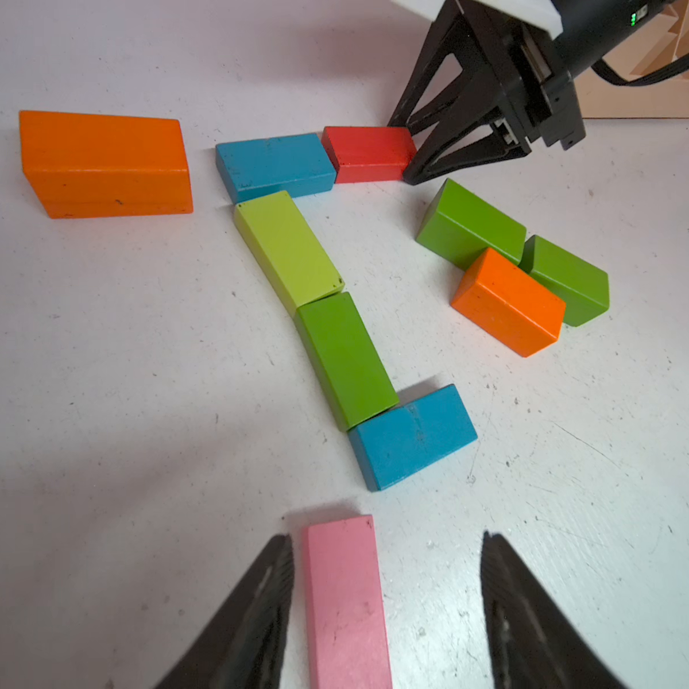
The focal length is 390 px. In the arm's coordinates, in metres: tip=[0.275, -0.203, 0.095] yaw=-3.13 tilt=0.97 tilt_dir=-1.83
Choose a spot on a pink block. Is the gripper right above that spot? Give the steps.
Pink block: pixel (344, 596)
Where the gripper would land: (321, 550)
Gap right in the image ~ 0.010 m
Gap up in the image ~ -0.015 m
Image right, in the arm's axes = (cos(yaw), sin(yaw)) = (cos(-3.13), sin(-3.13)) = (-1.000, -0.012)
Image up, in the arm's axes = (-sin(yaw), cos(yaw)) = (0.012, -1.000)
Move = gap right * image right + gap up * image up = 0.010 * (-1.000, -0.012) + (-0.015) * (0.012, -1.000) = (-0.010, 0.015) m
Target = tip + move = (0.275, -0.203) + (-0.010, 0.015) = (0.265, -0.188) m
Distance to move = sqrt((-0.010)**2 + 0.015**2) = 0.018 m
Lined up (within 0.02 m)? 0.018 < 0.02, so yes
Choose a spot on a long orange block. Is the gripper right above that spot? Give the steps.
Long orange block: pixel (102, 161)
Where the gripper would land: (321, 550)
Gap right in the image ~ -0.107 m
Gap up in the image ~ 0.137 m
Image right, in the arm's axes = (cos(yaw), sin(yaw)) = (cos(-3.13), sin(-3.13)) = (-1.000, -0.012)
Image up, in the arm's axes = (-sin(yaw), cos(yaw)) = (0.012, -1.000)
Move = gap right * image right + gap up * image up = -0.107 * (-1.000, -0.012) + 0.137 * (0.012, -1.000) = (0.109, -0.136) m
Target = tip + move = (0.275, -0.203) + (0.109, -0.136) = (0.384, -0.339) m
Distance to move = sqrt(0.109**2 + (-0.136)**2) = 0.174 m
Lined up (within 0.02 m)? 0.174 >= 0.02, so no
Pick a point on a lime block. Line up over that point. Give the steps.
Lime block: pixel (288, 251)
Where the gripper would land: (321, 550)
Gap right in the image ~ -0.027 m
Gap up in the image ~ 0.126 m
Image right, in the arm's axes = (cos(yaw), sin(yaw)) = (cos(-3.13), sin(-3.13)) = (-1.000, -0.012)
Image up, in the arm's axes = (-sin(yaw), cos(yaw)) = (0.012, -1.000)
Move = gap right * image right + gap up * image up = -0.027 * (-1.000, -0.012) + 0.126 * (0.012, -1.000) = (0.029, -0.126) m
Target = tip + move = (0.275, -0.203) + (0.029, -0.126) = (0.304, -0.329) m
Distance to move = sqrt(0.029**2 + (-0.126)**2) = 0.129 m
Lined up before moving (within 0.02 m)? 0.129 >= 0.02, so no
